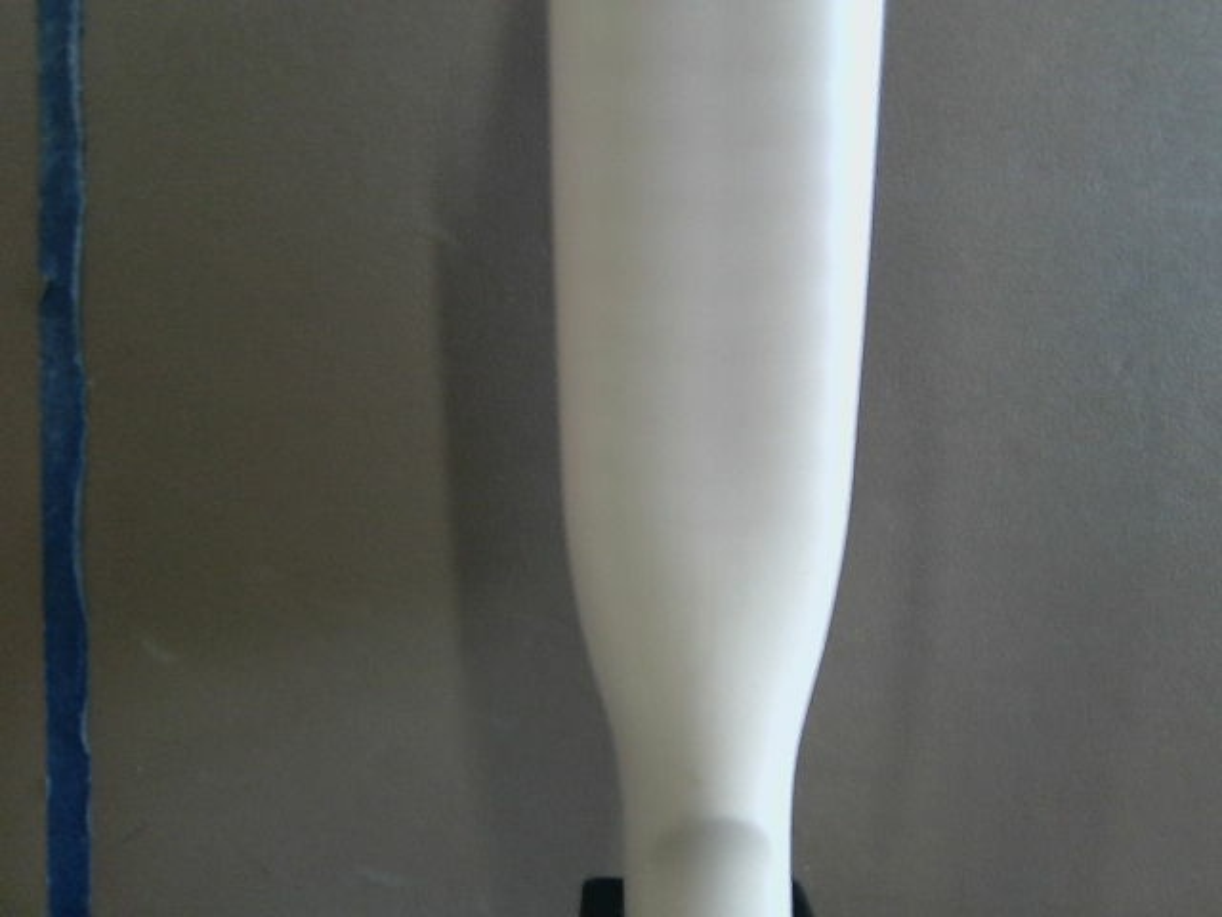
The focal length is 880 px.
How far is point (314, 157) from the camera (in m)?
0.181
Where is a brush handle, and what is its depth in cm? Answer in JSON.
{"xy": [715, 119], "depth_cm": 10.7}
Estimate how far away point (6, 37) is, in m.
0.177
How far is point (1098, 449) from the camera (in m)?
0.190
